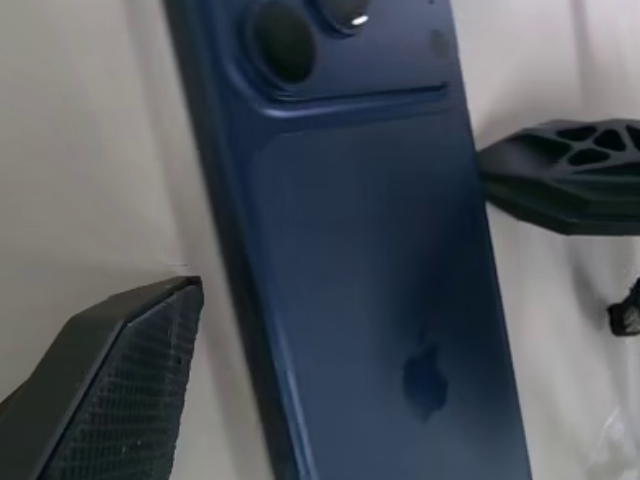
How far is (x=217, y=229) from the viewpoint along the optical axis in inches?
4.33

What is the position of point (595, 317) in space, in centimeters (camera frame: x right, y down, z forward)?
(10.0, 2.9, 22.8)

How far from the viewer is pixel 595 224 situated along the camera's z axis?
0.166 metres

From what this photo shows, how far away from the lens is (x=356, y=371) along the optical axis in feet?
0.398

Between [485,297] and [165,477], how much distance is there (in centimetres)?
9.3

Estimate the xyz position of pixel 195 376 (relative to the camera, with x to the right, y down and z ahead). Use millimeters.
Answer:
(-20, 22, 106)

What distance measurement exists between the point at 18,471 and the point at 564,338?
186 mm

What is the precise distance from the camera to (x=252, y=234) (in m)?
0.107

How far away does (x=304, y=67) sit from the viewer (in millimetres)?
115

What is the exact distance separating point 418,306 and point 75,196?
0.073m

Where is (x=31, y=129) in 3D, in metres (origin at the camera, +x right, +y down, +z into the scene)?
(-0.039, -0.015, 0.090)

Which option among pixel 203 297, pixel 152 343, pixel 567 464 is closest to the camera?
pixel 152 343

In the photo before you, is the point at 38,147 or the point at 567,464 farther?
the point at 567,464

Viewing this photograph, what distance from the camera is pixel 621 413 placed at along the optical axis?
24.1cm

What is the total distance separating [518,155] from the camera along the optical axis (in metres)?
0.166

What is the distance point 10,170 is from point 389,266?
0.071 meters

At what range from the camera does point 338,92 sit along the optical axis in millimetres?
121

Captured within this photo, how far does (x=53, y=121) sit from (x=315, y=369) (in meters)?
0.058

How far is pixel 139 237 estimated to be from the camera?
0.101 m

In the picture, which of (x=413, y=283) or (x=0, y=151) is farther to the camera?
(x=413, y=283)

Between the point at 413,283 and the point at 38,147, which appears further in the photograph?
the point at 413,283

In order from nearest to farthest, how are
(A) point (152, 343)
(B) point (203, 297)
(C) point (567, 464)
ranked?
(A) point (152, 343)
(B) point (203, 297)
(C) point (567, 464)

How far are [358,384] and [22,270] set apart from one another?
62mm
